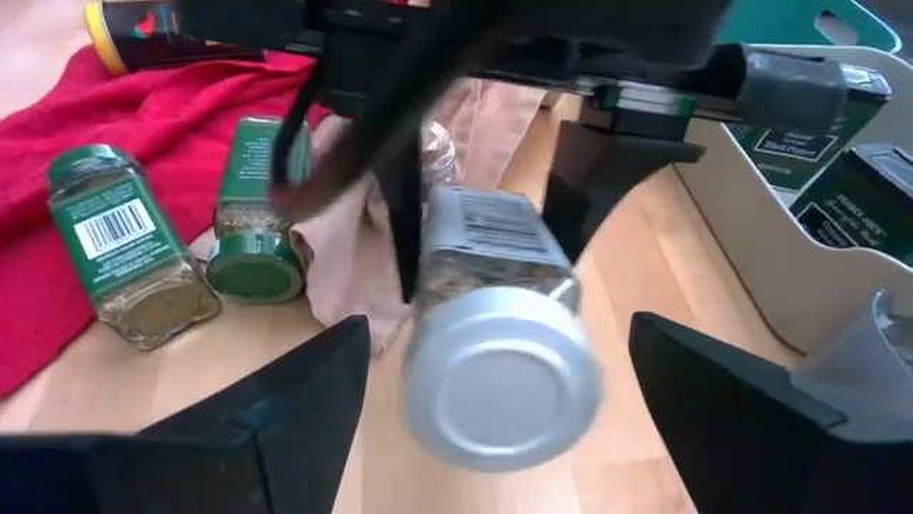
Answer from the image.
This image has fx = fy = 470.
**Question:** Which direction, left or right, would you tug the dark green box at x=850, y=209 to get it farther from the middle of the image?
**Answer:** right

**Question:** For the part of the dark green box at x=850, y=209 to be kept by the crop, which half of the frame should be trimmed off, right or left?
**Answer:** left

